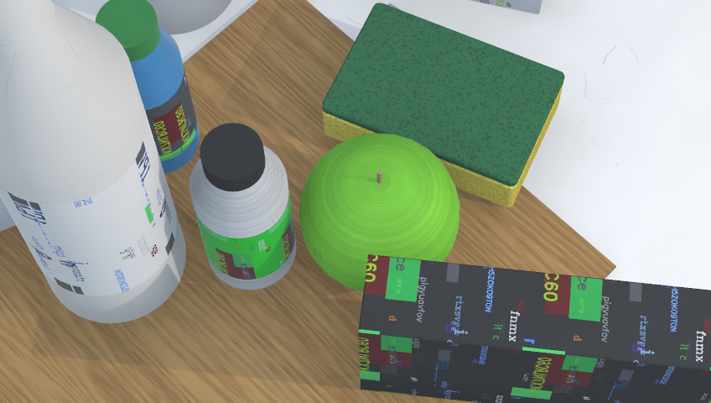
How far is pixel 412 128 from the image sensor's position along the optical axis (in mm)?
790

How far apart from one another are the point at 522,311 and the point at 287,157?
0.19m

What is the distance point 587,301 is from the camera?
689 millimetres

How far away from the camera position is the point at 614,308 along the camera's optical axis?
0.69 m

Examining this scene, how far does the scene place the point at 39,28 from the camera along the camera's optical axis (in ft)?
1.86

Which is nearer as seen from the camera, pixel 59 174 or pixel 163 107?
pixel 59 174

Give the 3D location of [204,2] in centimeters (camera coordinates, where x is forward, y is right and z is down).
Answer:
(84.1, -8.6, -11.4)

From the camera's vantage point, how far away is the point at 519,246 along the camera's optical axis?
2.614ft

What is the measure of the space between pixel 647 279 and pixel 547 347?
0.13 metres

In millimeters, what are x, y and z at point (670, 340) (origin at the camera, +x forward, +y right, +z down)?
(680, 145, 64)

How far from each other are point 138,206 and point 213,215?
0.04 metres

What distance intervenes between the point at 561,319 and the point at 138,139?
0.692 ft

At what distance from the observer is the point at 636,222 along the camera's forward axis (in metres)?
0.80

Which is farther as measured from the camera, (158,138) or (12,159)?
(158,138)

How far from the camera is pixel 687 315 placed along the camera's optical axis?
2.247ft

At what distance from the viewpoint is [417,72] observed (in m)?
0.81
